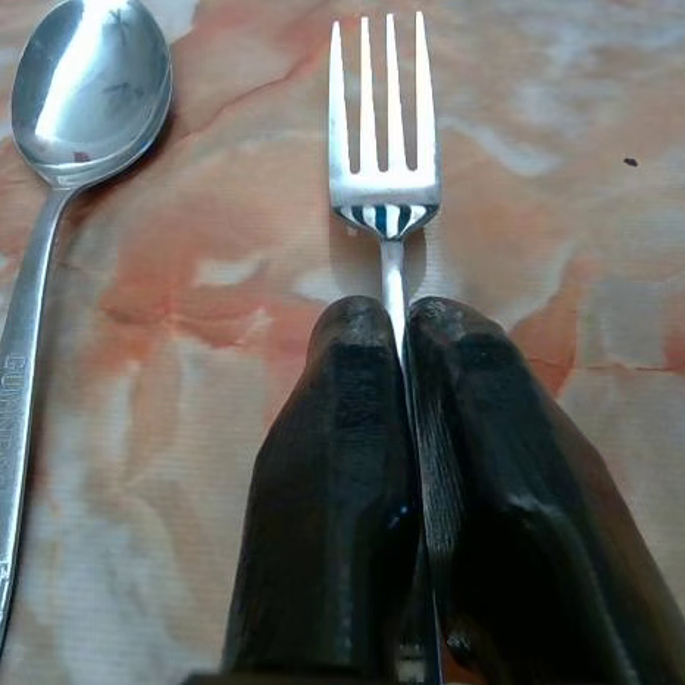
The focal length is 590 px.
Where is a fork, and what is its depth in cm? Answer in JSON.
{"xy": [388, 202], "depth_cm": 11.6}
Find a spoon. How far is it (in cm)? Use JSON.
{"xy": [91, 94], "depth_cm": 13.7}
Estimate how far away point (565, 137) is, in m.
0.134
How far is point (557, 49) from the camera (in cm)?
14.3
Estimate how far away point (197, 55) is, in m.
0.155
